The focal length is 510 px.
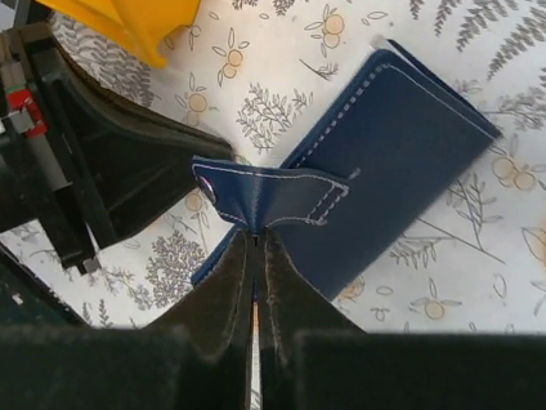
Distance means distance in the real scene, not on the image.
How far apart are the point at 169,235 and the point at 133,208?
70 millimetres

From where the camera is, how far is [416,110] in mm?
176

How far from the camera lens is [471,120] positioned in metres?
0.200

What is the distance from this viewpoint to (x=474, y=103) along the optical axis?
22.5cm

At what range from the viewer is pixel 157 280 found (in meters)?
0.340

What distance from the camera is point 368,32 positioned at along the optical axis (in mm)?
241

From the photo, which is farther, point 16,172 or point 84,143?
point 84,143

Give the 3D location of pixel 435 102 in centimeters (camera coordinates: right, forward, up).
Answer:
(5.8, 17.8, 3.6)

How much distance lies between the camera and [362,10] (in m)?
0.240

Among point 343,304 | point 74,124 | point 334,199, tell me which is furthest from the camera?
point 343,304

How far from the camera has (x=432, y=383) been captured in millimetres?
32

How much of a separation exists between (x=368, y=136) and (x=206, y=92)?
14.6cm

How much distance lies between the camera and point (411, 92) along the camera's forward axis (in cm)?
16.8

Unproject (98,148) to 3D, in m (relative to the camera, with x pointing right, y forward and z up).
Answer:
(-0.079, 0.227, 0.026)

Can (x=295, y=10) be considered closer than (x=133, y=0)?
No

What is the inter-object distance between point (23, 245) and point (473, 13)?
365 millimetres

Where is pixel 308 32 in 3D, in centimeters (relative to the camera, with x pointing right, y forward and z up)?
(1.8, 25.6, 8.9)

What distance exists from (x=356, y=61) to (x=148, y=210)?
0.131 m

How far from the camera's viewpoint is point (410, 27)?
9.12 inches

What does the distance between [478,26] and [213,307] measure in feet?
0.625

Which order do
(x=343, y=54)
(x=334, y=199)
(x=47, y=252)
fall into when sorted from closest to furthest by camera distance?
(x=334, y=199), (x=343, y=54), (x=47, y=252)

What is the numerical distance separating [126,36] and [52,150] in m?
0.098

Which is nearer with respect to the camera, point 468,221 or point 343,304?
point 468,221
